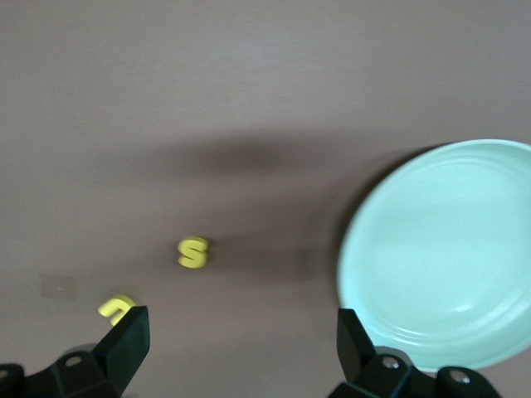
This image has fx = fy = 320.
The horizontal offset in the image from the tool tip to the blue plate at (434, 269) is 0.154 m to the right.
The estimated depth of the blue plate from the camera is 0.272 m.
